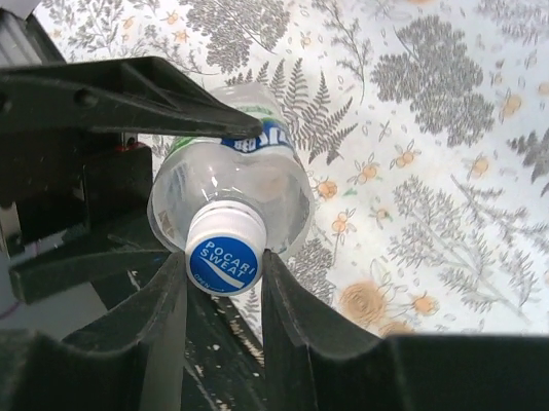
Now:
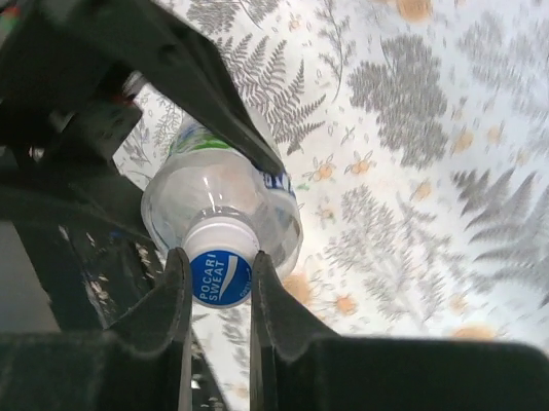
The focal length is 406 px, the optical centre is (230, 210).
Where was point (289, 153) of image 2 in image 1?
[329, 163]
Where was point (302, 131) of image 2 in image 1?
[337, 138]
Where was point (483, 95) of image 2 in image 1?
[521, 52]
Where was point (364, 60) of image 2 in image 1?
[383, 54]
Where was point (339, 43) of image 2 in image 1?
[354, 45]
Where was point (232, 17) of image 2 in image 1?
[247, 52]
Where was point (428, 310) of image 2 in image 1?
[522, 294]
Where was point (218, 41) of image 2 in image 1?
[239, 76]
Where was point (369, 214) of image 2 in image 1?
[426, 204]
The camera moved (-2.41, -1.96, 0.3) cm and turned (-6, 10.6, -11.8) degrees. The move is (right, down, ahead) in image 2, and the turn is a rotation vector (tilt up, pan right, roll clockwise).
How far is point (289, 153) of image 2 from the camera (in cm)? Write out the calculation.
Match in image 1: (329, 163)
Lens distortion: small
With the camera's turn undone = (329, 163) rotated by (6, -10.6, 11.8) degrees = (265, 135)
Shift in x = 265 - 289 = -24 px
Pixels from centre = 265 - 230 = 35 px
Depth = (focal length * move right - pixels from centre * move ahead) / shift = (406 * (-2.41) - 35 * 0.3) / (-24) = (-978.46 - 10.5) / (-24) = -988.96 / (-24) = 41.2 cm
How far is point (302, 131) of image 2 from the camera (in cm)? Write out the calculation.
Match in image 1: (337, 138)
Lens distortion: small
With the camera's turn undone = (337, 138) rotated by (6, -10.6, 11.8) degrees = (278, 112)
Shift in x = 278 - 302 = -24 px
Pixels from centre = 278 - 230 = 48 px
Depth = (focal length * move right - pixels from centre * move ahead) / shift = (406 * (-2.41) - 48 * 0.3) / (-24) = (-978.46 - 14.4) / (-24) = -992.86 / (-24) = 41.4 cm
